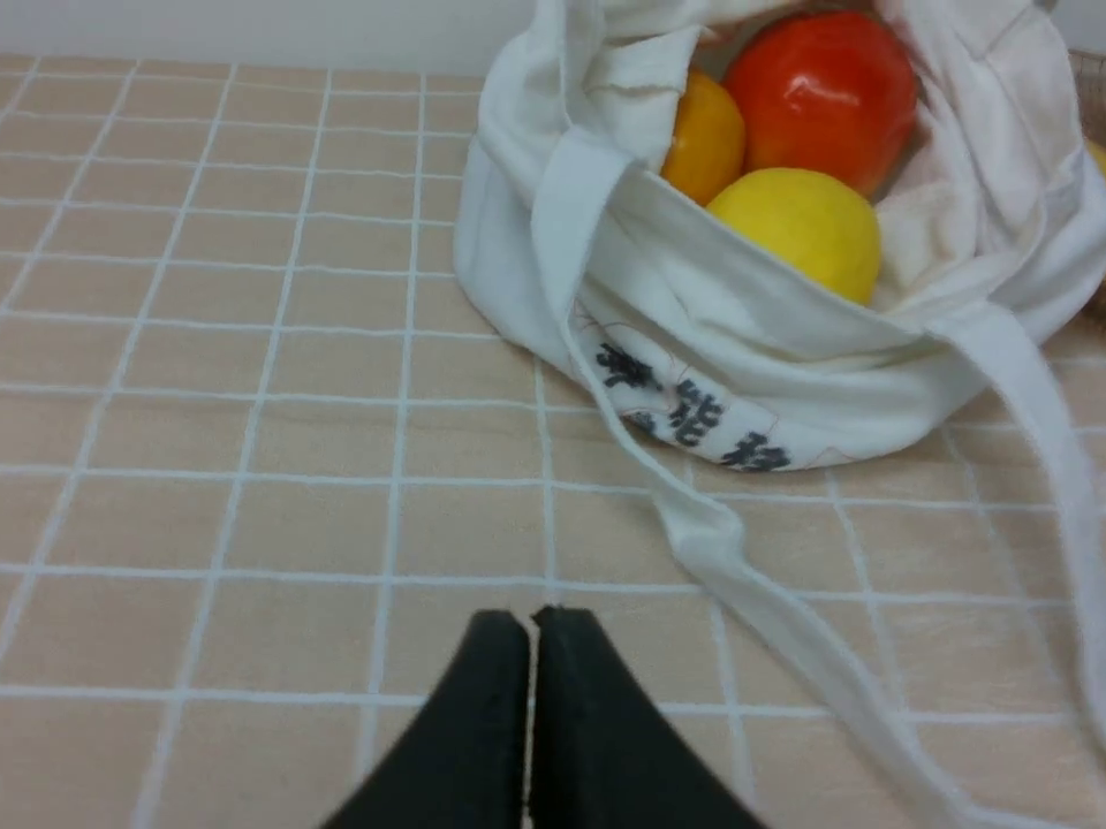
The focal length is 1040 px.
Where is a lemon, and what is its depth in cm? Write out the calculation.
Pixel: (804, 217)
Opposite edges: (741, 178), (880, 264)
Apparent size = √((880 - 741)² + (264 - 178)²) = 163 px
Real size ≈ 5.4 cm
Distance = focal length × real size / apparent size = 1040 × 5.4 / 163 = 34.5 cm
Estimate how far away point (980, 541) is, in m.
0.328
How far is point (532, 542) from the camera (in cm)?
30.6
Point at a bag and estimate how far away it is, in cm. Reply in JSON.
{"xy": [779, 378], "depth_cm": 30.2}
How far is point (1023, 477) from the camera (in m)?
0.352
